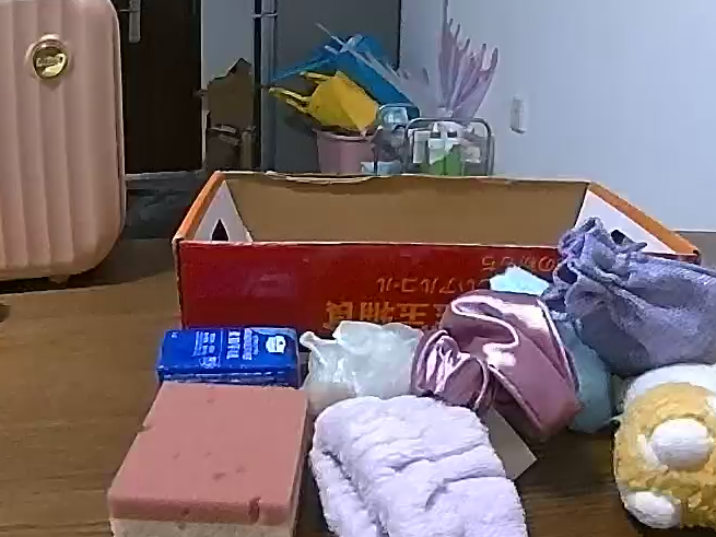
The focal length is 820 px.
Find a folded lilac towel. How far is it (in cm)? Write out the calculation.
Pixel: (420, 501)
Edges: (321, 513), (511, 479)
Apparent size = √((511 − 321)² + (513 − 479)²) = 193 px
Physical size ≈ 7.0 cm
Distance = focal length × physical size / apparent size = 820 × 7.0 / 193 = 29.7 cm
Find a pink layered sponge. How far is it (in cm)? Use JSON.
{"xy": [209, 487], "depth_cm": 29.8}
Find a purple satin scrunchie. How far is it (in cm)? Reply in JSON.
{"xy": [502, 359], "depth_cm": 32.7}
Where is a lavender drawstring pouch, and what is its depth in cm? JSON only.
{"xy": [660, 299], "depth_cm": 36.2}
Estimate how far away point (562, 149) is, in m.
1.765
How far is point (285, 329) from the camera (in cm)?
44.9
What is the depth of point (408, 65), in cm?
289.2
